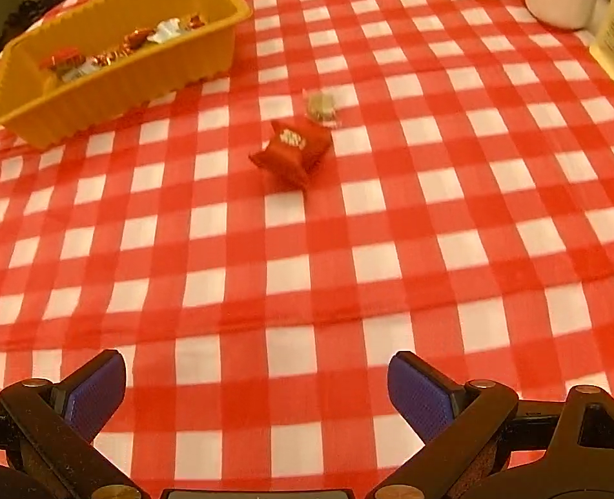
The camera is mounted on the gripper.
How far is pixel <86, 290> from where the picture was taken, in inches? Its depth is about 12.5 inches.
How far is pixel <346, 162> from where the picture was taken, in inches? Its depth is about 13.8 inches.
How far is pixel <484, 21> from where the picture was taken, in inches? Its depth is about 17.1 inches.
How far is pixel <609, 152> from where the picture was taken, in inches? Its depth is about 12.5 inches.
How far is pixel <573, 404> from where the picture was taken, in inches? Its depth is about 3.2 inches.
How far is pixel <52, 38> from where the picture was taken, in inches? Its depth is about 19.2 inches.
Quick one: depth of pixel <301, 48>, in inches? Approximately 17.6 inches.
